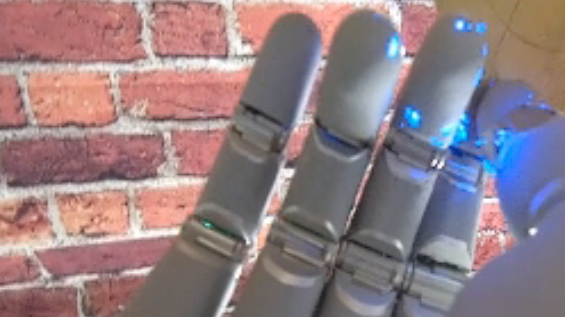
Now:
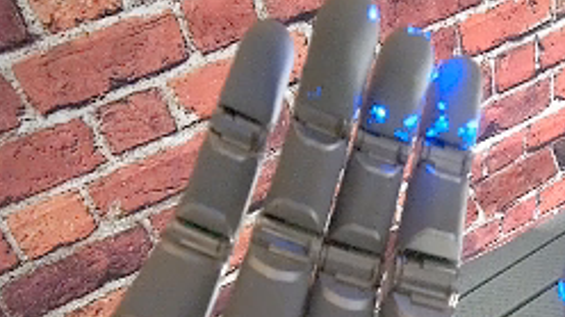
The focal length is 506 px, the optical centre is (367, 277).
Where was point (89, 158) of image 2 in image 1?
[130, 48]
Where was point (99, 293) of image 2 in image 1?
[97, 186]
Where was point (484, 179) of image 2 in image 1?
hidden
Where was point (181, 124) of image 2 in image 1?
[233, 52]
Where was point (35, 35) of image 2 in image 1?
out of view
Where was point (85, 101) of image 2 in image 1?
out of view
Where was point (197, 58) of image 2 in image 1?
out of view
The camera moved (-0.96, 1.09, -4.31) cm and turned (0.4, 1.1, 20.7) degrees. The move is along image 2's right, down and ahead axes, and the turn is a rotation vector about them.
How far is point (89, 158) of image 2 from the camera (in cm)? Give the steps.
In image 1: (130, 48)
Lens distortion: small, but non-square pixels can throw off triangulation
Depth: about 60.2 cm
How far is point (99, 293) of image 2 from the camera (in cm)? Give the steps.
In image 1: (97, 186)
Lens distortion: small, but non-square pixels can throw off triangulation
Depth: about 67.4 cm
